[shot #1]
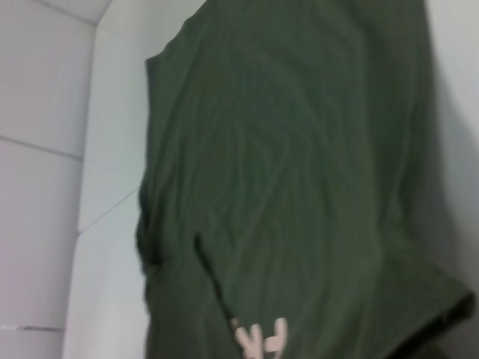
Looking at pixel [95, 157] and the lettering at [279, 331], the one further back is pixel [95, 157].
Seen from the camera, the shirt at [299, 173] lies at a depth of 43 cm.
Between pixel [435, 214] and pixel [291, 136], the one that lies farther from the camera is pixel [291, 136].
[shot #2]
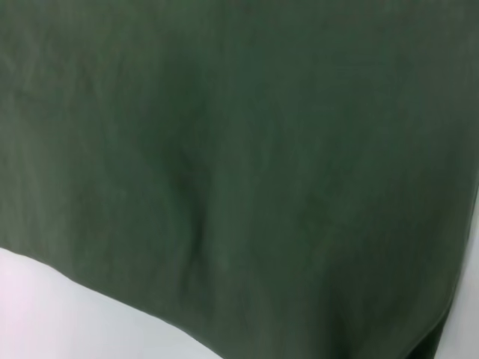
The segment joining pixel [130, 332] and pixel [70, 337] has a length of 5 cm.
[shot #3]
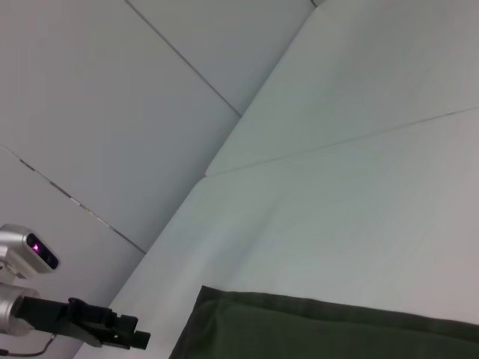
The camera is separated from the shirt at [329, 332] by 38 cm.
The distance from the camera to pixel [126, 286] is 89 cm.
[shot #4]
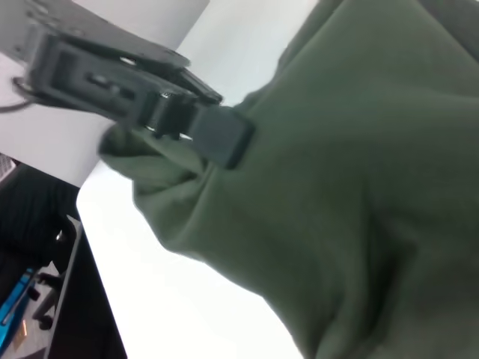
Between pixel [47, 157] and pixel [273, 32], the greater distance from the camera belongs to pixel [47, 157].
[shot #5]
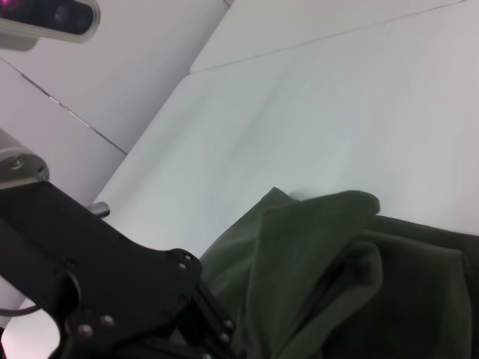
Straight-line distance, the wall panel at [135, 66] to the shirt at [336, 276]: 78 cm.
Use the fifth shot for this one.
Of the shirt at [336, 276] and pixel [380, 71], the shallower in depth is the shirt at [336, 276].
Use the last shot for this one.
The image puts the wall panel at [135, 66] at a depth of 96 cm.
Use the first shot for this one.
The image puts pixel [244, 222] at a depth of 49 cm.
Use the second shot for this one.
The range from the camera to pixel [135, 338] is 27 cm.
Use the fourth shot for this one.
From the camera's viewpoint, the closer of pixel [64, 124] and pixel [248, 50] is pixel [248, 50].
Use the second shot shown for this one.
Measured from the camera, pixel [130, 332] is 27 cm away.
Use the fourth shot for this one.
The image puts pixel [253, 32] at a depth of 50 cm.
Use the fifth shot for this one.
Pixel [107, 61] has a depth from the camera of 93 cm.
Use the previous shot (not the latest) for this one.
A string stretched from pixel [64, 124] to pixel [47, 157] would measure 5 cm.
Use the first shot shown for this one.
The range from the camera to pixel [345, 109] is 40 cm.
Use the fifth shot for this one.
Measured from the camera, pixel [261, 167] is 53 cm away.
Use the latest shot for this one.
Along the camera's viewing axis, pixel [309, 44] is 64 cm out.
